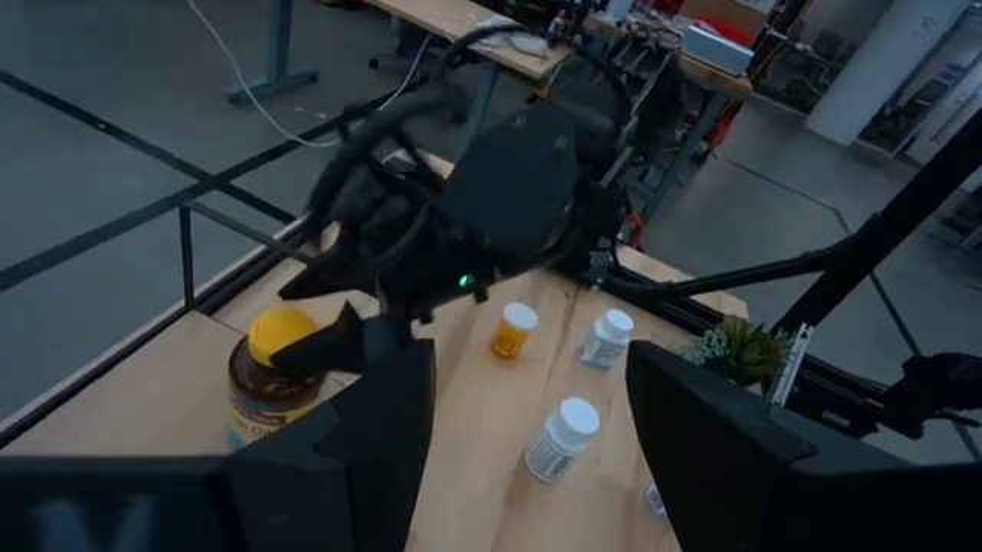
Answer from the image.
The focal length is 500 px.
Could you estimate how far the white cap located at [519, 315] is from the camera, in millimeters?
638

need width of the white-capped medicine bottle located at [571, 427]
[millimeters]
44

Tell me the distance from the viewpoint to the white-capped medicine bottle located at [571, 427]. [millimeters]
495

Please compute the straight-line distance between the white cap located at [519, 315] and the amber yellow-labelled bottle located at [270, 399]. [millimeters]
342

